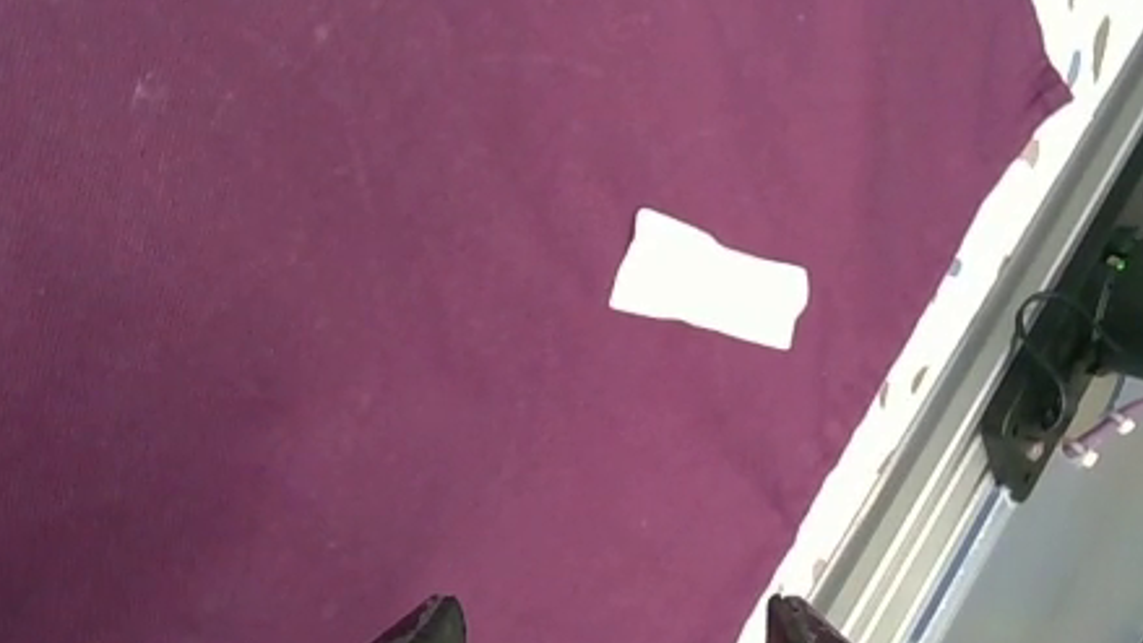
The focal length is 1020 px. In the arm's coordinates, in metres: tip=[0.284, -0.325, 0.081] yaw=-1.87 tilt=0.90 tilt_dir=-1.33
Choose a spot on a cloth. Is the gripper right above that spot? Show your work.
Cloth: pixel (248, 134)
Spot straight below the gripper: (362, 469)
Gap right in the picture ≈ -0.013 m
Gap up in the picture ≈ 0.062 m
Picture right, in the arm's axes = (cos(yaw), sin(yaw)) = (cos(-1.87), sin(-1.87)) = (-0.295, -0.956)
Picture up, in the arm's axes = (-sin(yaw), cos(yaw)) = (0.956, -0.295)
Move = gap right · picture right + gap up · picture up = -0.013 · (-0.295, -0.956) + 0.062 · (0.956, -0.295) = (0.063, -0.006) m
Target = tip + move = (0.284, -0.325) + (0.063, -0.006) = (0.347, -0.331) m
Length of the move = √(0.063² + (-0.006)²) = 0.063 m
Lined up (within 0.02 m)? 0.063 ≥ 0.02, so no
